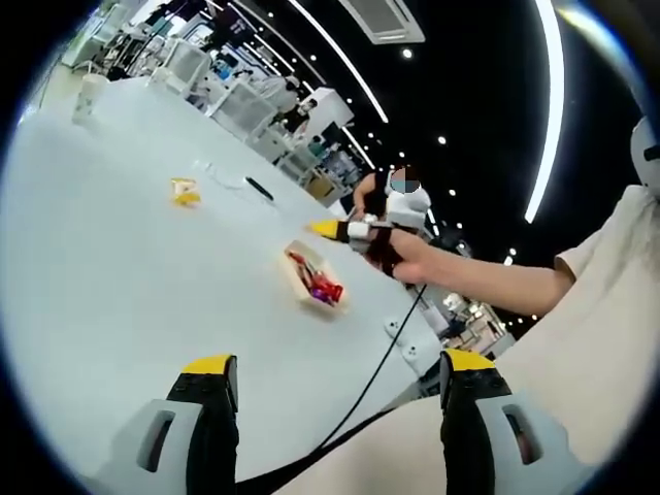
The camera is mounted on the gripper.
In camera coordinates, the surface at (x=258, y=282) has a depth of 14.3 in.
The straight-line distance between the surface at (x=307, y=408) and the surface at (x=174, y=169) is 19.6 in.
The surface at (x=367, y=90) lies at roughly 132.1 in from the camera.
Straight-line distance, the surface at (x=500, y=258) to the surface at (x=258, y=282): 205.5 in.
Between the surface at (x=307, y=408) and the surface at (x=500, y=258), the lens is nearest to the surface at (x=307, y=408).
